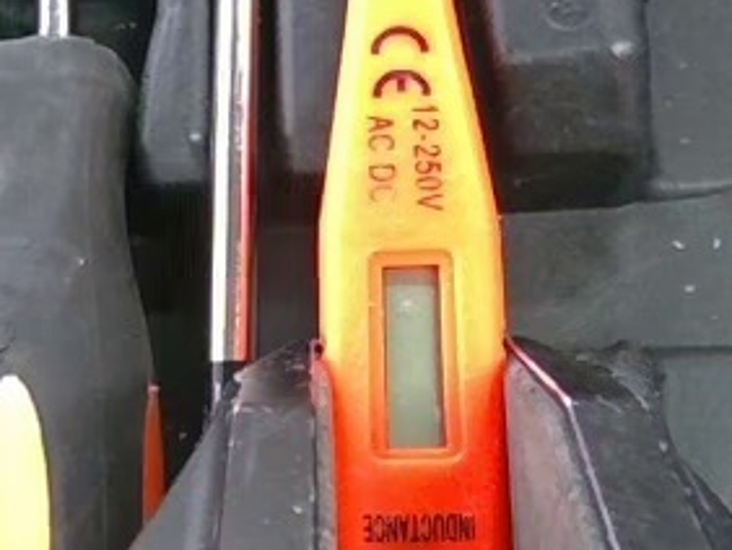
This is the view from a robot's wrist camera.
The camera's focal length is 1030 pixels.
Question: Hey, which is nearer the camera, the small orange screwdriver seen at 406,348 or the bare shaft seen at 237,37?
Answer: small orange screwdriver

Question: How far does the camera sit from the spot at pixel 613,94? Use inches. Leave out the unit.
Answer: 4.3

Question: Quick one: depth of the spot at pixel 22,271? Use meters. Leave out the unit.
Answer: 0.106

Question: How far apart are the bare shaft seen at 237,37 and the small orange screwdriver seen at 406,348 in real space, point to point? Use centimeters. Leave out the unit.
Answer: 4.4

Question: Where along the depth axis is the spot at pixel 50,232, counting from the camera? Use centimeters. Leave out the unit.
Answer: 10.7

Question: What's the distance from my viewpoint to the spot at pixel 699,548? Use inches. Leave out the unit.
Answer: 2.6

